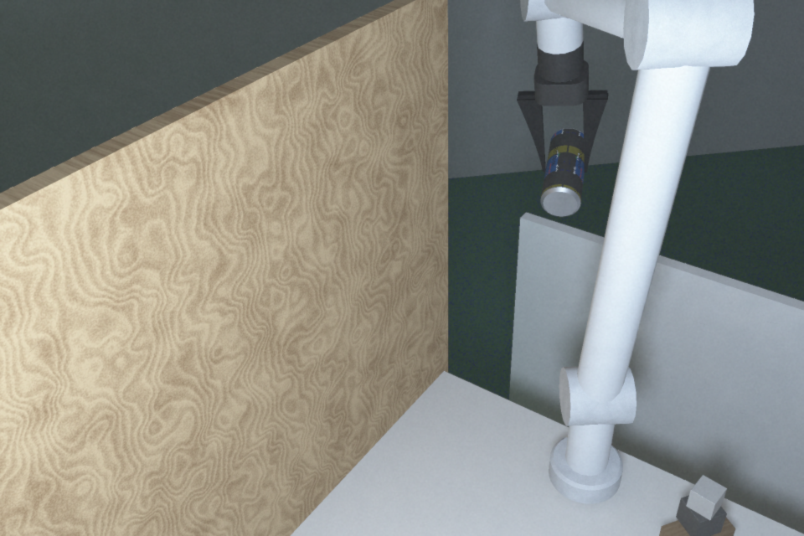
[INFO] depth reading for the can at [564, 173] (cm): 107.7
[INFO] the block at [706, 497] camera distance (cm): 92.5
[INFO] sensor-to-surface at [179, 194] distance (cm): 67.0
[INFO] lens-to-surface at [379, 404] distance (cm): 109.6
